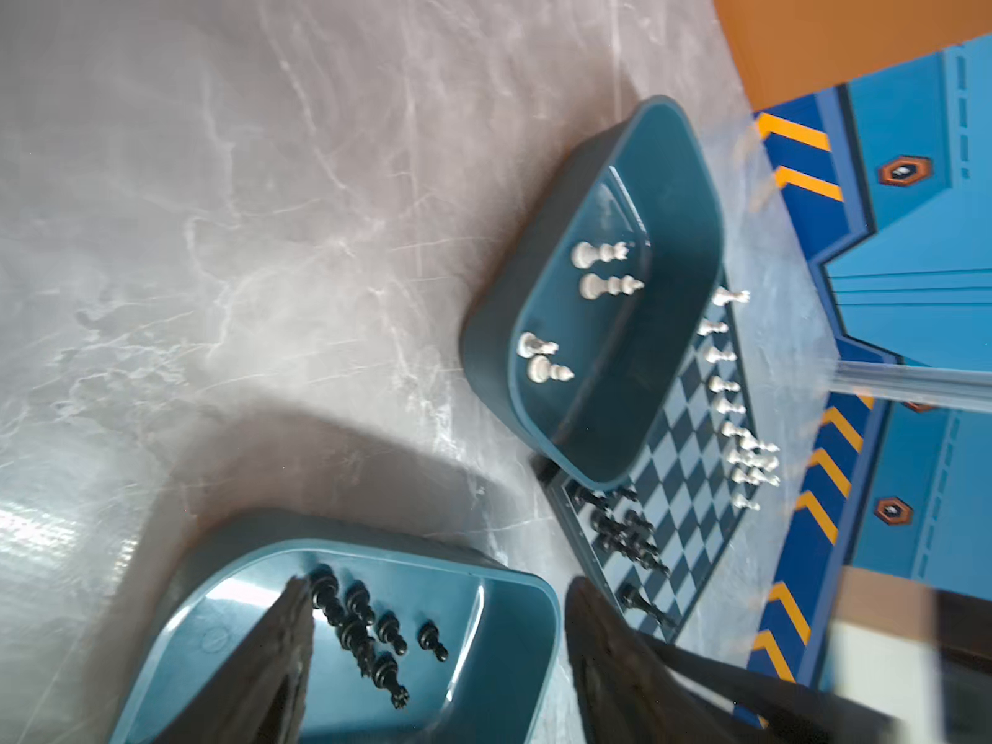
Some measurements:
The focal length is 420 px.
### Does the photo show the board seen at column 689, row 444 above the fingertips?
Yes.

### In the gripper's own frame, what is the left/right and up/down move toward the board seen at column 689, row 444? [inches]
Right: 10.8 in, down: 7.3 in.

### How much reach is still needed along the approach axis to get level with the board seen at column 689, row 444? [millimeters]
302 mm.

